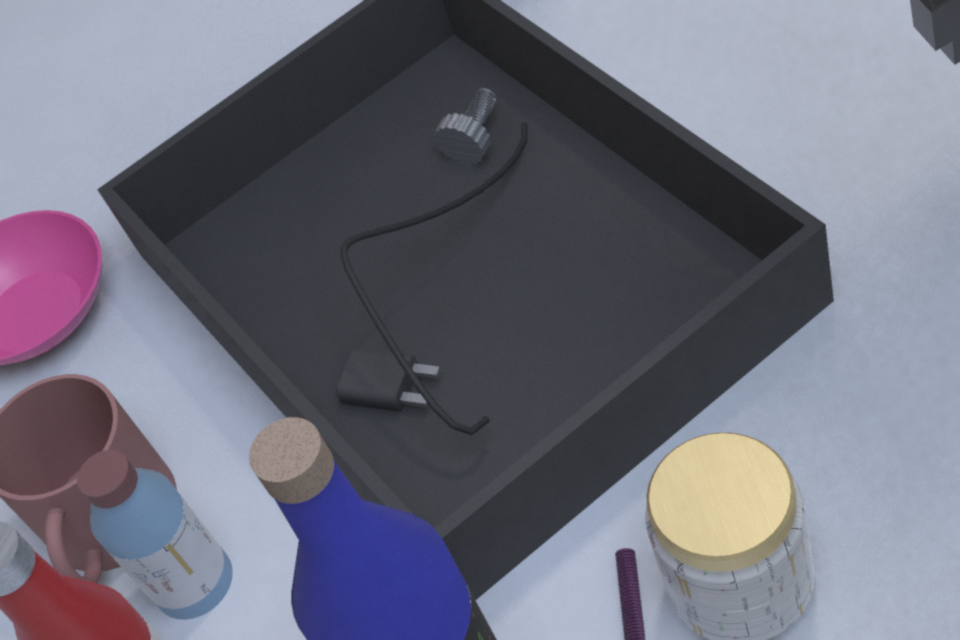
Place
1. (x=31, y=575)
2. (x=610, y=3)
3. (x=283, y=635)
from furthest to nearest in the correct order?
(x=610, y=3), (x=283, y=635), (x=31, y=575)

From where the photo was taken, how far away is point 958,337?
3.020 feet

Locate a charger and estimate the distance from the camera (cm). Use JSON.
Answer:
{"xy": [380, 380], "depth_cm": 98.1}

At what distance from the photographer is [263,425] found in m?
1.009

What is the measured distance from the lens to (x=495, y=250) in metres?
1.047

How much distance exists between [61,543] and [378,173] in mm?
364

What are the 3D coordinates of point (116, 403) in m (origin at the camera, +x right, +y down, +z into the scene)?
(-0.219, 0.050, 0.932)

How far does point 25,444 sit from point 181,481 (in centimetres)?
10.0

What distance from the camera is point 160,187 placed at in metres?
1.096

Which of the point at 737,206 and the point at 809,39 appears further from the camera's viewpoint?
the point at 809,39

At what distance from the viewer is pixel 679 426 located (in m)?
0.927

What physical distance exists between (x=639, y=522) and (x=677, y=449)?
0.105 m

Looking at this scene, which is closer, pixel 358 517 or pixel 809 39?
pixel 358 517

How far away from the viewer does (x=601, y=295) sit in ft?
3.285

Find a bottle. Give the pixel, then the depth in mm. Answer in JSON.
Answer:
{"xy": [154, 536], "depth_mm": 866}

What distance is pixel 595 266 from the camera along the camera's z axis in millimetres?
1017

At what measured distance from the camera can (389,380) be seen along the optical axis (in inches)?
38.55

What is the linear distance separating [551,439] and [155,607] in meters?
0.277

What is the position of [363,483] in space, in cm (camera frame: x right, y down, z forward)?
(-6.6, 9.3, 87.8)
